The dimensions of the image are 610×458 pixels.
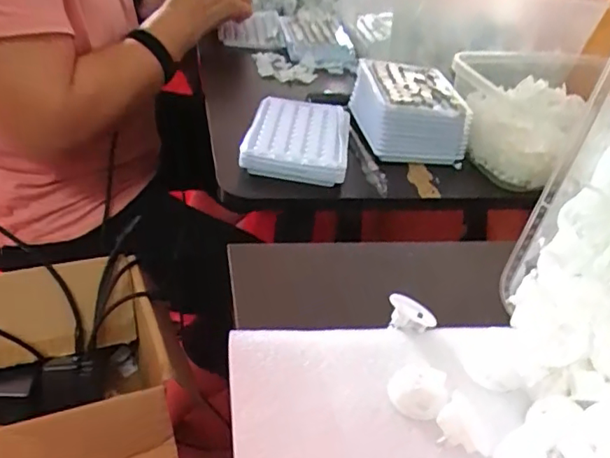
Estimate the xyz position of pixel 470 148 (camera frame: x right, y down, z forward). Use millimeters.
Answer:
(169, -83, 571)

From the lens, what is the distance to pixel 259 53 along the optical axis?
2.383ft

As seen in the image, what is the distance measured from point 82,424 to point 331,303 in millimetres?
230

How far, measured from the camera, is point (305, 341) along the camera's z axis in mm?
342

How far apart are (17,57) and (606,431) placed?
531mm

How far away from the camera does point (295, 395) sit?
31.0cm

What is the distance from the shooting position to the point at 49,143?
64.4 centimetres

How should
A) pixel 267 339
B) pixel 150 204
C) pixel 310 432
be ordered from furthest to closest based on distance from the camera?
pixel 150 204
pixel 267 339
pixel 310 432

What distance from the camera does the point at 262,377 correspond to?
1.037 feet

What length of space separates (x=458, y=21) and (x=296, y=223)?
1.291 feet

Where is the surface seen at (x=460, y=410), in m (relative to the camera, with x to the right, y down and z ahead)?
(0.082, 0.095, 0.293)

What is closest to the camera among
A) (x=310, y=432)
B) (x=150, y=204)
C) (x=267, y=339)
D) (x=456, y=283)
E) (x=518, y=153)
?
(x=310, y=432)

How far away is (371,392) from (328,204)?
229 millimetres

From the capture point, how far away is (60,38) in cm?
53.5

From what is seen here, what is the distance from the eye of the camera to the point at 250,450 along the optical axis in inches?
10.85

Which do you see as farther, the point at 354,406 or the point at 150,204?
the point at 150,204

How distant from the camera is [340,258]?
44.1cm

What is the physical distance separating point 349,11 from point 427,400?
2.299ft

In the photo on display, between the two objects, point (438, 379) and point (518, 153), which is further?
point (518, 153)

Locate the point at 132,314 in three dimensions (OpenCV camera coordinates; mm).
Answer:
(-194, 96, 627)

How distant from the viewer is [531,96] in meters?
0.643

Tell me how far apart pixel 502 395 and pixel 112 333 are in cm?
45.6
